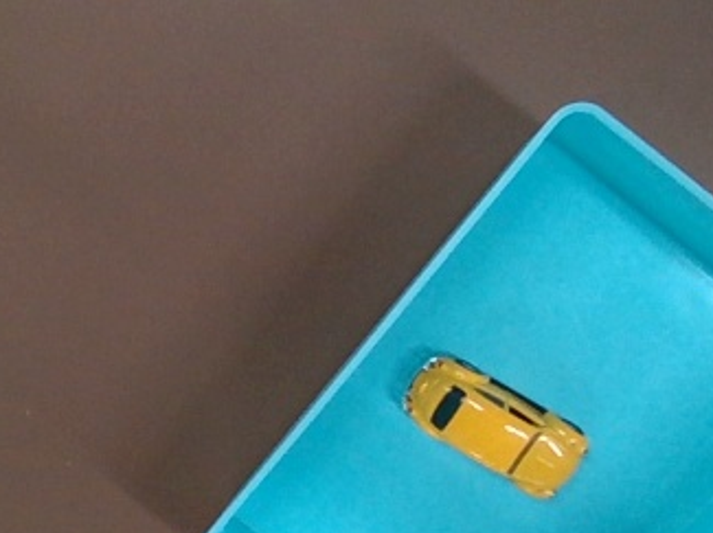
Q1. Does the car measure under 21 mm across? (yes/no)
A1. No.

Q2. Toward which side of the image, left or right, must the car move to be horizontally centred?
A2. Left.

